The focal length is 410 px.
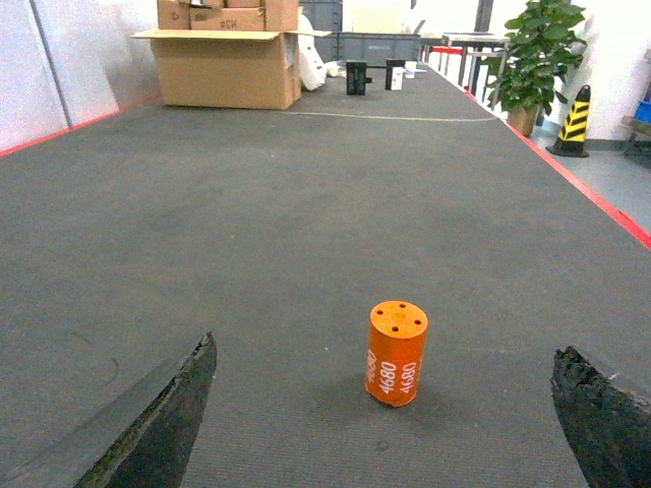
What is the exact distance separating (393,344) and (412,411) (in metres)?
0.074

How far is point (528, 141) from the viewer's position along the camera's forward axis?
3.607ft

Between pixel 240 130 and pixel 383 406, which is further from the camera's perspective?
pixel 240 130

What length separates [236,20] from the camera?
1.330 metres

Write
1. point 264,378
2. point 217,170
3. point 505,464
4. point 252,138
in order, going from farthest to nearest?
point 252,138
point 217,170
point 264,378
point 505,464

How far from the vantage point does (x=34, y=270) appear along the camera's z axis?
0.511m

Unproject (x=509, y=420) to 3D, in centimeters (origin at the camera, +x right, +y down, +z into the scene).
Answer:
(14.6, 13.9, 32.9)

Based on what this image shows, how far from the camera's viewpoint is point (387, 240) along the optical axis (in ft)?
1.973

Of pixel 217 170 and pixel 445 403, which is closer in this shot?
pixel 445 403

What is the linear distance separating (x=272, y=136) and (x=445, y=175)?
1.642 feet

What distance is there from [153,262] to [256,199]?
24.7 cm

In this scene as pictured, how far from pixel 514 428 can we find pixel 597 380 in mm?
281

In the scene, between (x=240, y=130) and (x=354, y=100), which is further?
(x=354, y=100)

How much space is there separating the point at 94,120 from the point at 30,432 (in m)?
1.224

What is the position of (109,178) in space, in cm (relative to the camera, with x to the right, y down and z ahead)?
(-45.8, -15.4, 81.8)

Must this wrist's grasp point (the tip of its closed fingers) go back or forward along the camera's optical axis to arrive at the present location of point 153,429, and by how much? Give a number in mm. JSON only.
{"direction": "back", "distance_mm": 29}

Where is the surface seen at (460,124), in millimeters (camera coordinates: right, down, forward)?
(406, -411, 1273)

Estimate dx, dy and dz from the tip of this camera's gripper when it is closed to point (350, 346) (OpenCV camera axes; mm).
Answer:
(9, 70, 299)

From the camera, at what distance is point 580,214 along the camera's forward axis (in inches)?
27.89

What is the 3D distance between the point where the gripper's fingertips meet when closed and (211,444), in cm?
25.9

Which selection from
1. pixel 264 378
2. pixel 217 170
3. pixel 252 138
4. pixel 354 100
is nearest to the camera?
pixel 264 378

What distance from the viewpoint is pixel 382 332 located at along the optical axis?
0.304m

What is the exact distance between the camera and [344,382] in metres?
0.360

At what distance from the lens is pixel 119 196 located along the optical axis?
0.734 m

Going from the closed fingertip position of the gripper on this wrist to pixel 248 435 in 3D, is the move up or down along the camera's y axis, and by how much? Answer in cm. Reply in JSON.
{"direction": "down", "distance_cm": 12.0}

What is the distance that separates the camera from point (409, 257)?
1.835 ft

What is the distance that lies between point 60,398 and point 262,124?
1.028 meters
